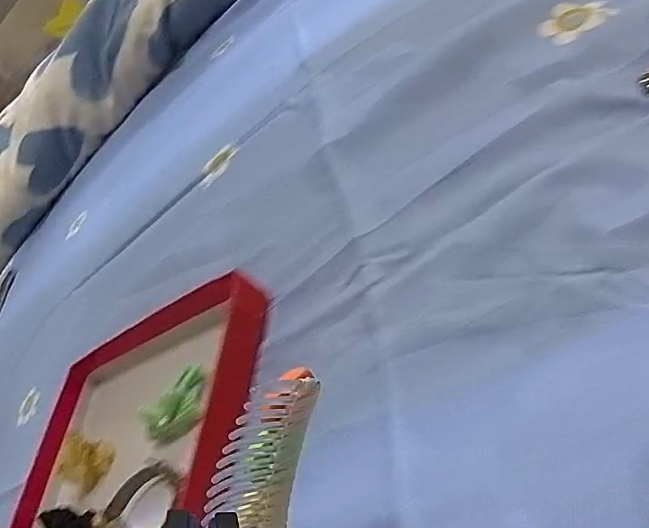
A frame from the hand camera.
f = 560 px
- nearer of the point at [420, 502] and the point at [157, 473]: point at [420, 502]
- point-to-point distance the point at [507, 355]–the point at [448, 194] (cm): 10.1
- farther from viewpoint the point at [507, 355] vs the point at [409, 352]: point at [409, 352]
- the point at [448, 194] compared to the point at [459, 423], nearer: point at [459, 423]
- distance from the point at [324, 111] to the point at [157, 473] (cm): 28.0
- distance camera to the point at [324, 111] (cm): 41.0
